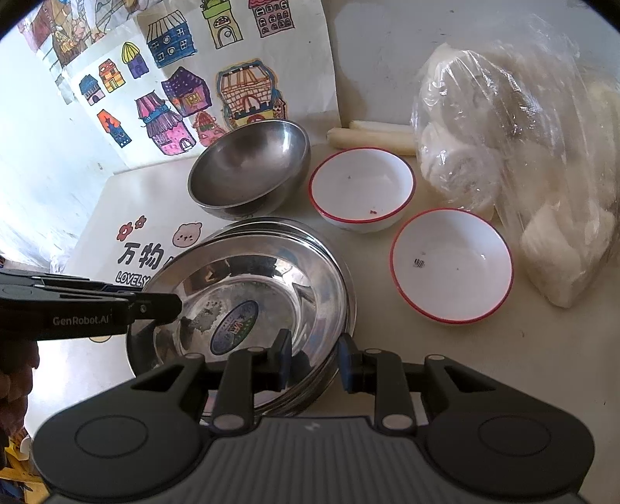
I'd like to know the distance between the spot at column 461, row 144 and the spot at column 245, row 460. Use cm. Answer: The distance is about 22.1 centimetres.
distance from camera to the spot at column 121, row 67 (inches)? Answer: It's about 9.3 inches away.
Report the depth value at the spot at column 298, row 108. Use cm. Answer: The depth is 28.5 centimetres.
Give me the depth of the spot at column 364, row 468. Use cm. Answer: The camera is 4.2 centimetres from the spot at column 364, row 468.
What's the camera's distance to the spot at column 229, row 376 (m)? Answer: Roughly 0.076 metres.
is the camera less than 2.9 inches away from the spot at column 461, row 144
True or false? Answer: False.
